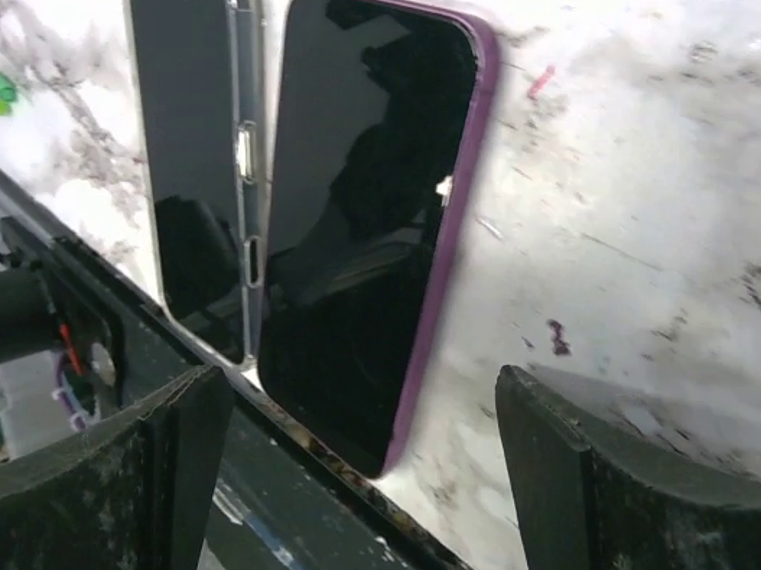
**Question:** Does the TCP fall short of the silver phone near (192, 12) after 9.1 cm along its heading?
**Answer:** Yes

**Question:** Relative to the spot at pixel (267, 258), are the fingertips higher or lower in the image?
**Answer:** Lower

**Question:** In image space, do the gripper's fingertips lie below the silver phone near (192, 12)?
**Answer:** Yes

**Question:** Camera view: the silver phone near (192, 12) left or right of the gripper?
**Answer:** Left

